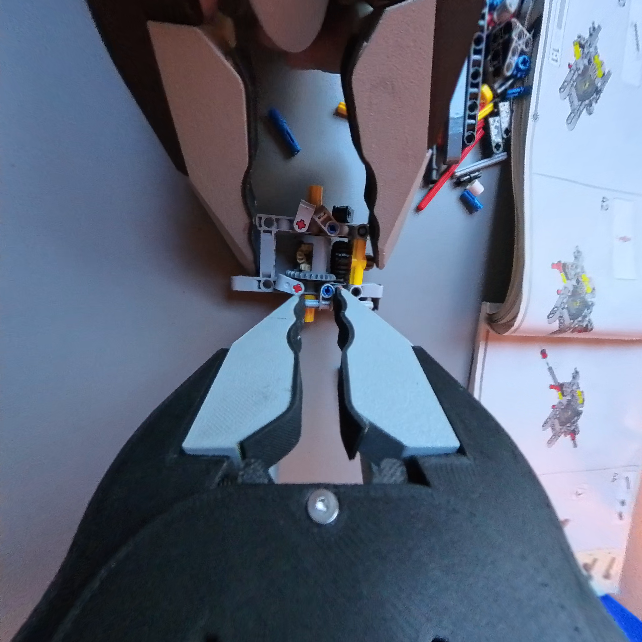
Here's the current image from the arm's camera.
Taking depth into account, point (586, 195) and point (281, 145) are 20 cm apart.
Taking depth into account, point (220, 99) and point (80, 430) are 18 cm apart.
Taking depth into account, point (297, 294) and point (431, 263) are 10 cm apart.
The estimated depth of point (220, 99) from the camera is 9 cm.
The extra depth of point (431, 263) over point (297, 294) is 4 cm.
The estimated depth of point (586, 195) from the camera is 18 cm.
